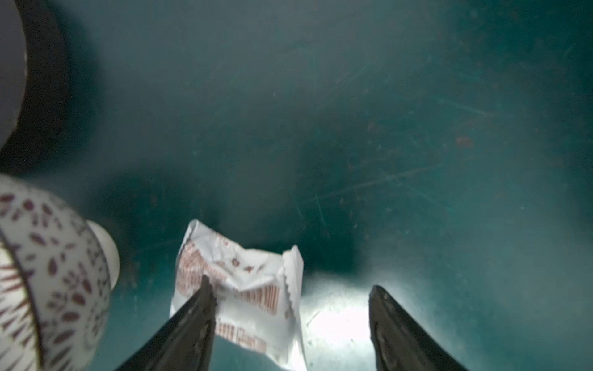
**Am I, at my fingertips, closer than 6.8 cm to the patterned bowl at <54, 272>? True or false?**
false

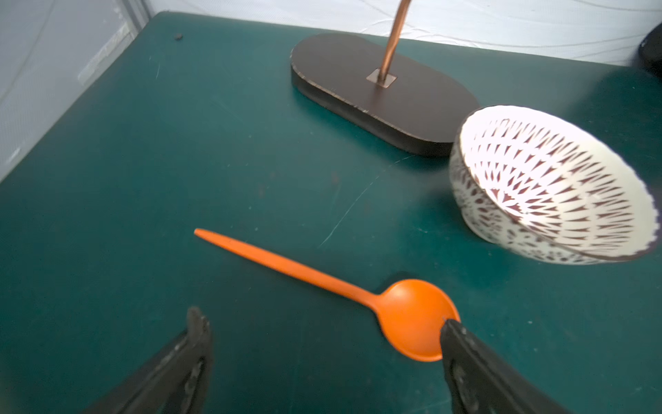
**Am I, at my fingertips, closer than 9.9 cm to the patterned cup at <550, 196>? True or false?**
false

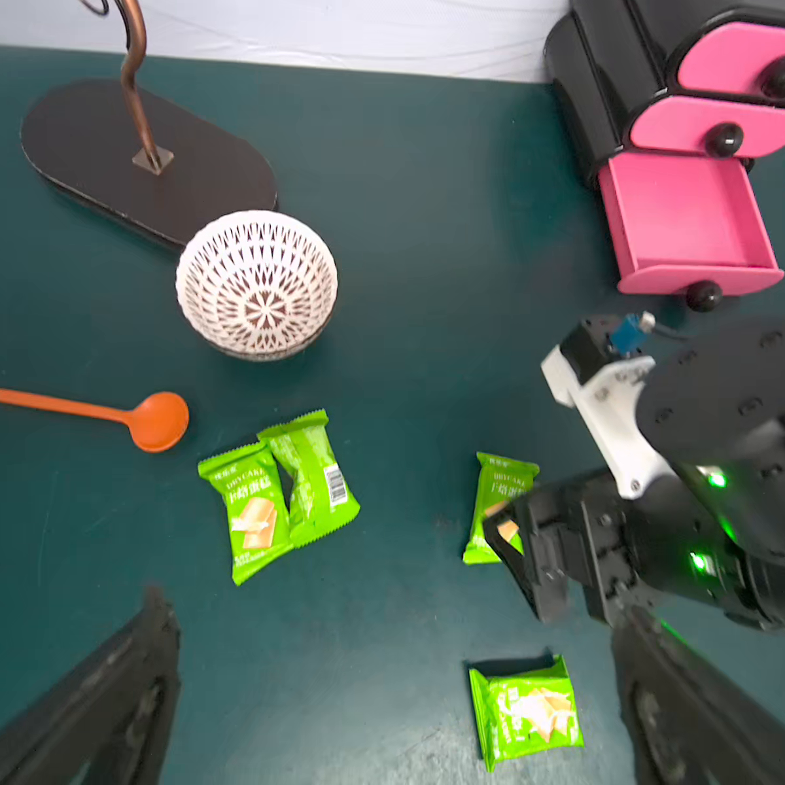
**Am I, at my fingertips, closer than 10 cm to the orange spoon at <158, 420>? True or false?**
false

